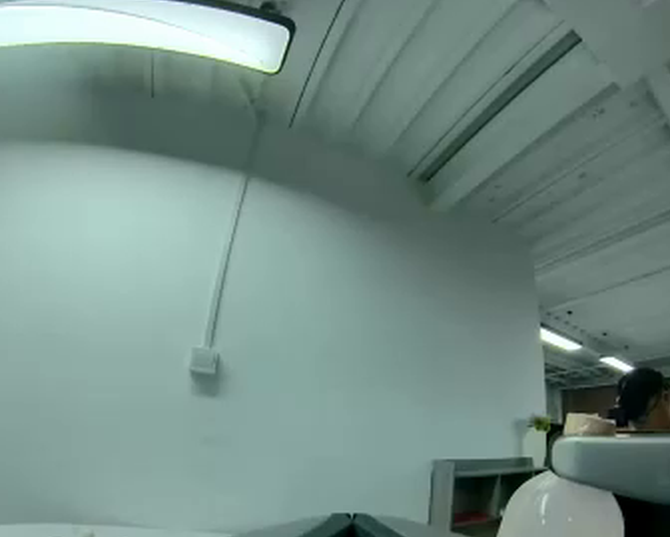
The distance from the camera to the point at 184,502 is 73.3 centimeters.
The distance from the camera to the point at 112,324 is 92.7 centimeters.
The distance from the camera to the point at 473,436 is 125.2 centimeters.
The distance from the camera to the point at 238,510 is 77.8 centimeters.
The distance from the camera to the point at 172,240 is 114.9 centimeters.
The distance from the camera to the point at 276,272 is 124.3 centimeters.
